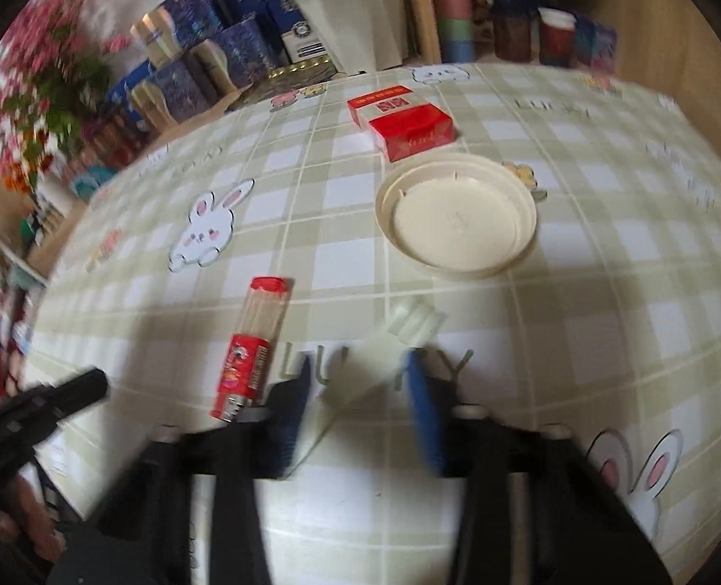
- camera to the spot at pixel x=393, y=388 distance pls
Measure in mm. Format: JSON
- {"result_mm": 126}
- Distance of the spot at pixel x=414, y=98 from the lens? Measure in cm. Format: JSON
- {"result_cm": 20.4}
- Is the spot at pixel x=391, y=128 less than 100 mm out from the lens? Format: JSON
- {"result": false}
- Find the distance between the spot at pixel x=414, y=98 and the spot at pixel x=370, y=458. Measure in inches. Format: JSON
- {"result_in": 10.1}
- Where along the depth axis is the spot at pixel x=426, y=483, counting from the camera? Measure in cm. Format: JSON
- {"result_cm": 10.2}
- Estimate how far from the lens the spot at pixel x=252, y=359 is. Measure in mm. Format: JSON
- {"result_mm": 138}
